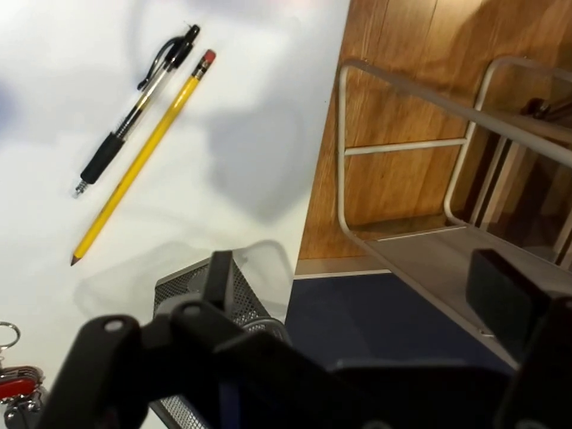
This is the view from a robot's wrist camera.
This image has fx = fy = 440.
Q1. What is the depth value of the holder near column 248, row 298?
A1. 12.7 inches.

Q2. What is the depth value of the spot at column 55, row 301?
A2. 13.4 inches.

Q3. What is the depth value of the pencil near column 143, row 155?
A3. 12.1 inches.

Q4. What is the depth value of the spot at column 358, row 273?
A4. 54.4 inches.

Q5. What is the depth value of the spot at column 314, row 35?
A5. 12.3 inches.

Q6. What is the depth value of the spot at column 320, row 351?
A6. 41.8 inches.

Q7. whats closer to the camera the spot at column 399, row 53 or the spot at column 83, row 181
A7. The spot at column 83, row 181.

Q8. Give me the depth of the spot at column 516, row 388.
A8. 3.1 inches.

